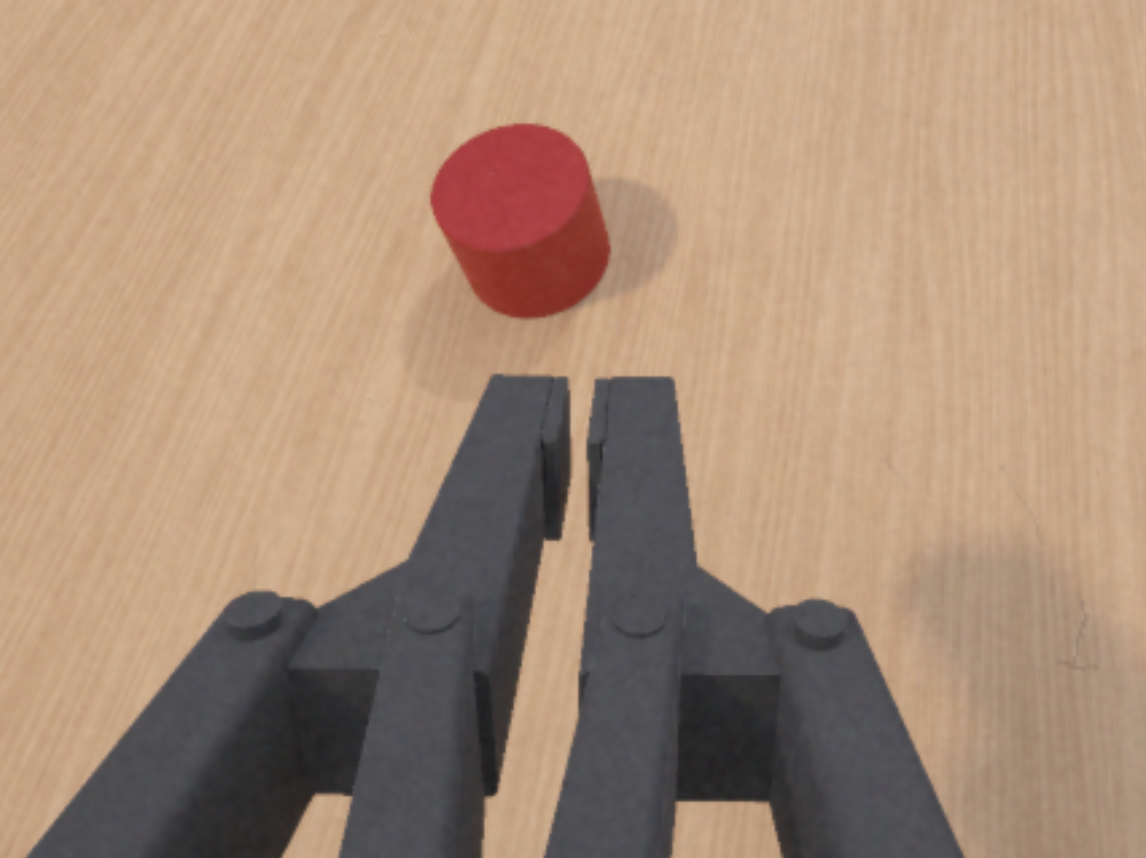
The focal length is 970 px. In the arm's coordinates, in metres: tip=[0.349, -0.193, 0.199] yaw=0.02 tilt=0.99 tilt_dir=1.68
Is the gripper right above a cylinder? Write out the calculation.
Cylinder: pixel (523, 219)
Going straight down, the gripper lands at: (670, 621)
Error right in the picture ≈ -0.033 m
Error up in the picture ≈ 0.090 m
Picture right, in the arm's axes = (cos(yaw), sin(yaw)) = (cos(0.02), sin(0.02)) = (1.000, 0.020)
Picture up, in the arm's axes = (-sin(yaw), cos(yaw)) = (-0.020, 1.000)
Move = error right * picture right + error up * picture up = -0.033 * (1.000, 0.020) + 0.090 * (-0.020, 1.000) = (-0.035, 0.089) m
New position = tip + move = (0.349, -0.193) + (-0.035, 0.089) = (0.314, -0.104) m
Length of the move = sqrt((-0.035)^2 + 0.089^2) = 0.096 m
Lined up (within 0.02 m)? 0.096 >= 0.02, so no
